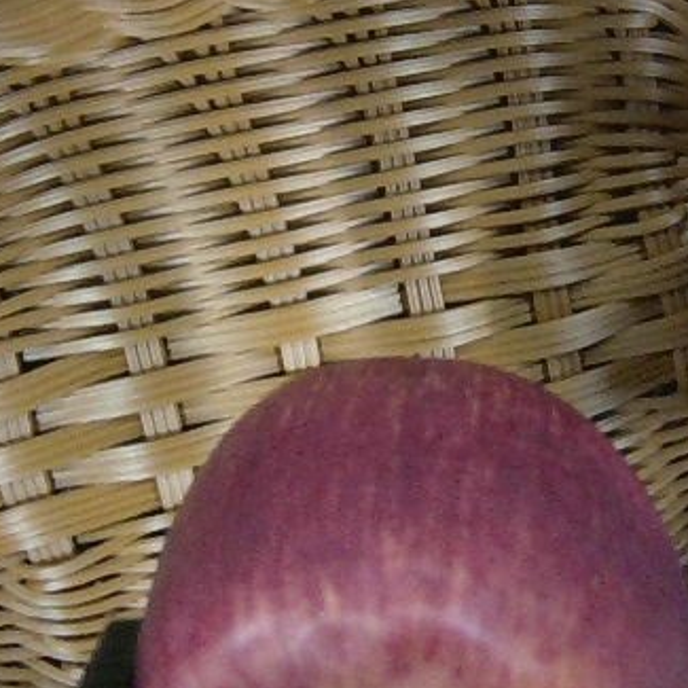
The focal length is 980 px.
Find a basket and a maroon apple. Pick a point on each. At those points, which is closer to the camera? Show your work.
Basket: at (81, 115), depth ~ 20.8 cm
Maroon apple: at (420, 598), depth ~ 12.0 cm
Depths: 12.0 < 20.8
Closer to the camera: maroon apple
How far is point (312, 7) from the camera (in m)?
0.210
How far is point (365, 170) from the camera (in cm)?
22.2
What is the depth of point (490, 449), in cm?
13.7
